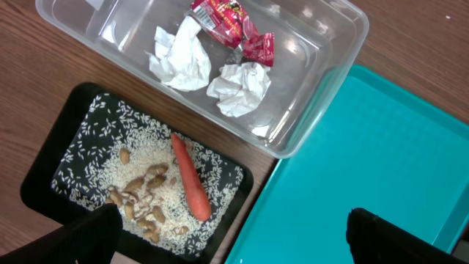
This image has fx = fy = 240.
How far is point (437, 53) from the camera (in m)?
0.367
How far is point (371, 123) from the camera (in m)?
0.365
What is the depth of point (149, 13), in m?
0.342
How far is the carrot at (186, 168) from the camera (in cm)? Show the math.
Actual size ≈ 12.8 cm
Edge pixels: (175, 134), (204, 220)
Apparent size = √((204 - 175)² + (220 - 134)²) = 91 px
Depth = focal length × actual size / apparent size = 240 × 12.8 / 91 = 33.8 cm
